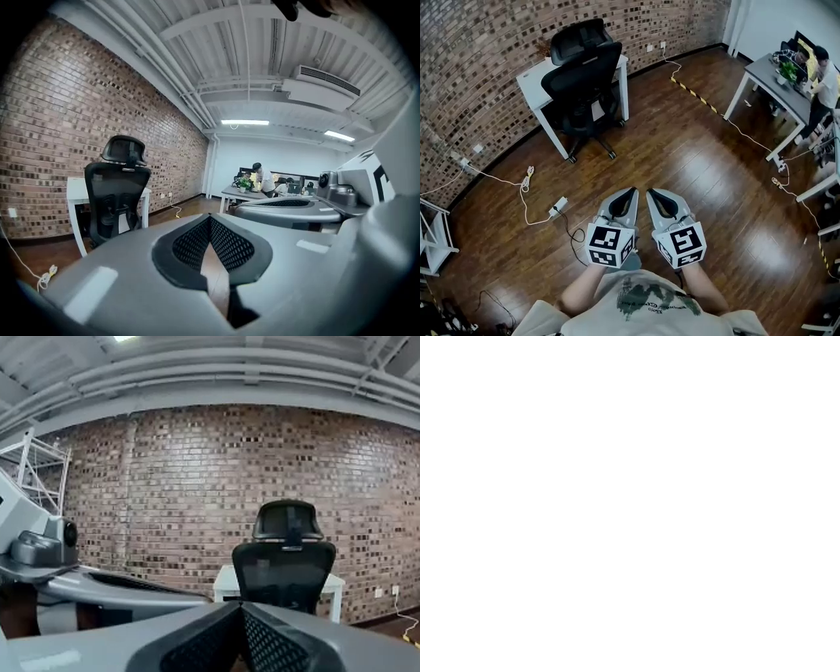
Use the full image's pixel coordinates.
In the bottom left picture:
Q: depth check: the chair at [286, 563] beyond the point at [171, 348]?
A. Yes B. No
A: B. No
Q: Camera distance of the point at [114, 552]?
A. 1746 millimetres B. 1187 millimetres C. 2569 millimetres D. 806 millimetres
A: A. 1746 millimetres
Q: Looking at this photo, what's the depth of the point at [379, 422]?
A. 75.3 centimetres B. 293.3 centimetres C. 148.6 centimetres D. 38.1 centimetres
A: C. 148.6 centimetres
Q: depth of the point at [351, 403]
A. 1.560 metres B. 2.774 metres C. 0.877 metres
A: A. 1.560 metres
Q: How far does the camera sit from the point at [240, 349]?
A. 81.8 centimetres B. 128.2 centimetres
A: B. 128.2 centimetres
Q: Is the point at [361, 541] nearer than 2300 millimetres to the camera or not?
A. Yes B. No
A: A. Yes
